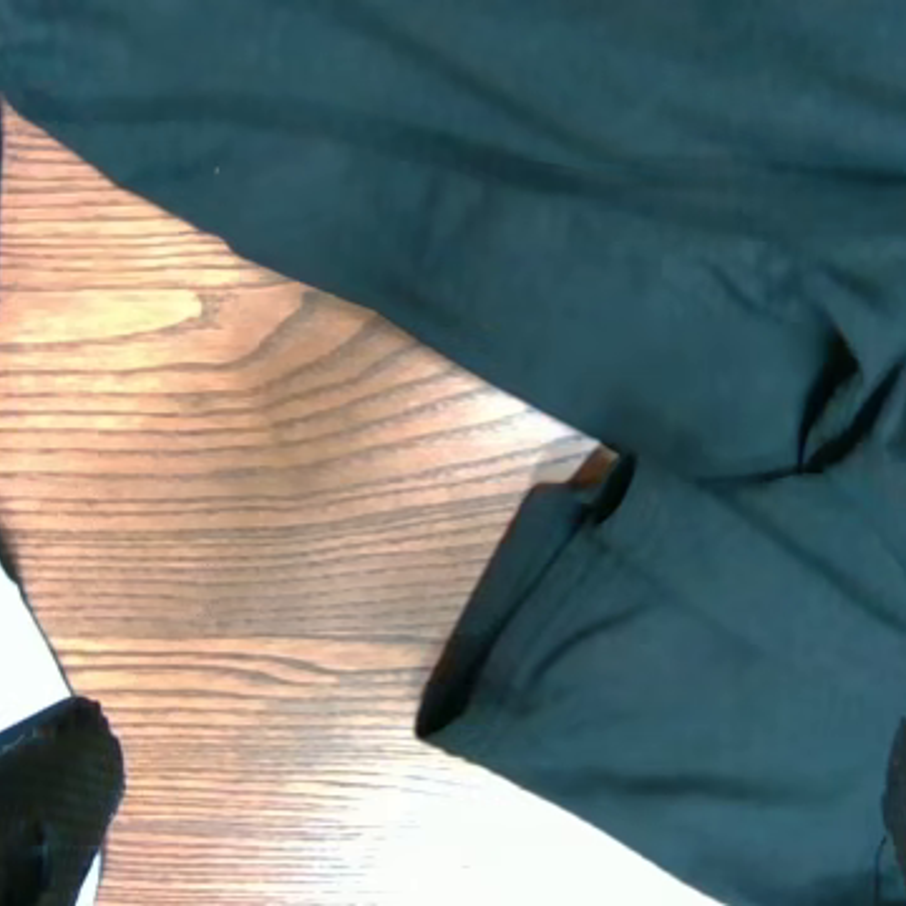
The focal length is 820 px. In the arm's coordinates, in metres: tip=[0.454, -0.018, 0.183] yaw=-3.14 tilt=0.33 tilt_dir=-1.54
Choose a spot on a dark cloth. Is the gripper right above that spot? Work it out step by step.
Dark cloth: at (866, 247)
Where the gripper would land: (505, 485)
Gap right in the picture ~ 0.118 m
Gap up in the picture ~ 0.082 m
Picture right, in the arm's axes = (cos(yaw), sin(yaw)) = (cos(-3.14), sin(-3.14)) = (-1.000, -0.002)
Picture up, in the arm's axes = (-sin(yaw), cos(yaw)) = (0.002, -1.000)
Move = gap right * picture right + gap up * picture up = 0.118 * (-1.000, -0.002) + 0.082 * (0.002, -1.000) = (-0.118, -0.082) m
Goal = tip + move = (0.454, -0.018) + (-0.118, -0.082) = (0.336, -0.100) m
Length of the move = sqrt((-0.118)**2 + (-0.082)**2) = 0.144 m
Lined up (within 0.02 m)? 0.144 >= 0.02, so no
